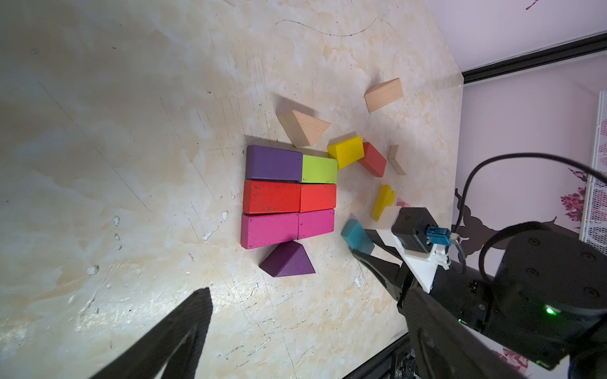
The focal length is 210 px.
- How far past the fingertips, in the pointing direction, is the yellow block @ x=346, y=151? Measure in cm. Round it.
- 21 centimeters
- how far is the tan slab @ x=395, y=164 away from the gripper tips
Measure in cm. Round it.
- 35 centimeters
- 35 centimeters forward along the gripper axis — would that still leave it short of the red block @ x=373, y=159? Return a boolean.
- False
- distance left right from fingers to the yellow block @ x=346, y=151? Measure in cm. Round it.
- Right 6 centimeters
- Relative to where the hand is now, is the red block @ x=373, y=159 left or right?
- Right
